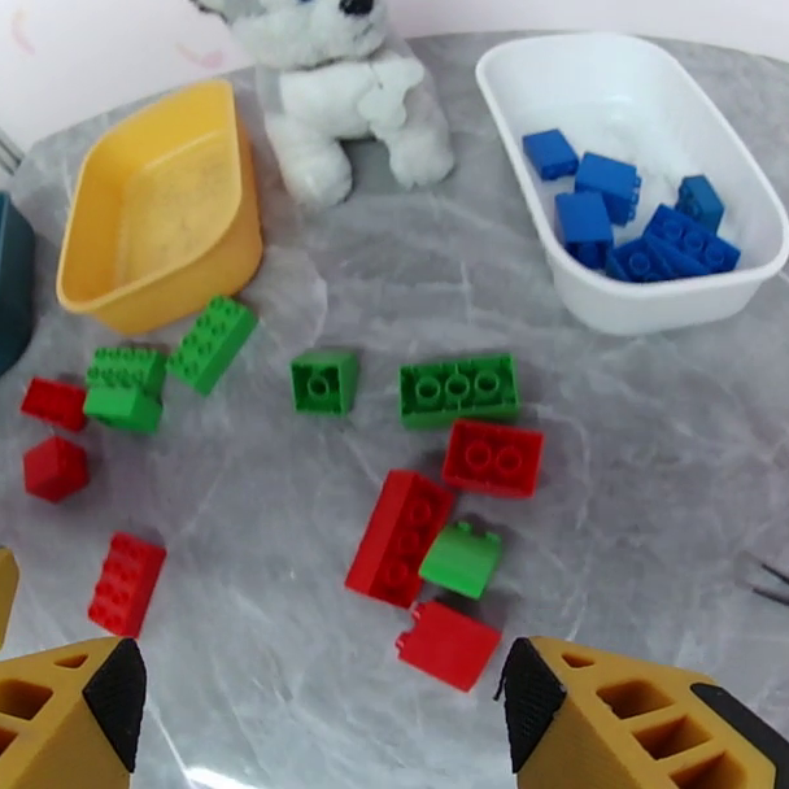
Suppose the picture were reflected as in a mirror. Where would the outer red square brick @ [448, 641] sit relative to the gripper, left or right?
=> Left
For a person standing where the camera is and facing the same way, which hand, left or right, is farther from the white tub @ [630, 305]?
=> Left
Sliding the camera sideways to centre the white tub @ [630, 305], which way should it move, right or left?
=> Right
